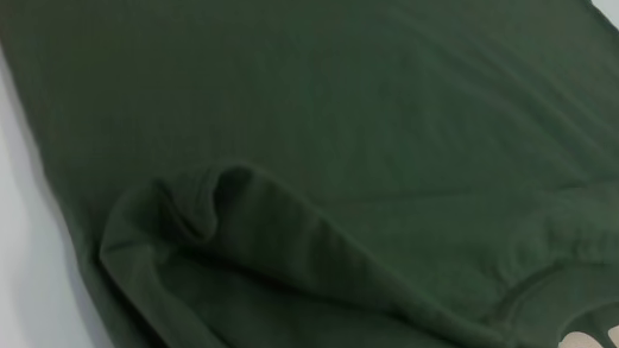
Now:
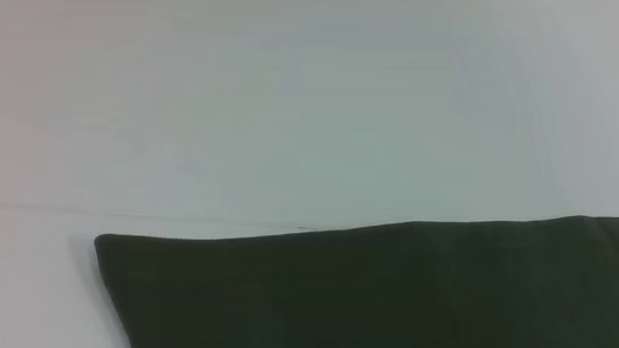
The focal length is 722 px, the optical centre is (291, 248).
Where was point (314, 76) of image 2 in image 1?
out of view
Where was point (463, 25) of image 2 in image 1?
out of view
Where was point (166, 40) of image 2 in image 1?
out of view
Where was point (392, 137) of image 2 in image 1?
out of view
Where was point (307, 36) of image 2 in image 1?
out of view
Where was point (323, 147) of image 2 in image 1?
out of view
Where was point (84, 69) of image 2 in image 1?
out of view
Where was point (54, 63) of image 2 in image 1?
out of view
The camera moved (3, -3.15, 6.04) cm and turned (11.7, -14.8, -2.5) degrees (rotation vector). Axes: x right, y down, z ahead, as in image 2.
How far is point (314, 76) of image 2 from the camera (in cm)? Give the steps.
In image 1: out of view, so can't triangulate
Depth ≈ 38.9 cm
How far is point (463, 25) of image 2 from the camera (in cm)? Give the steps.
In image 1: out of view, so can't triangulate
Depth ≈ 49.3 cm
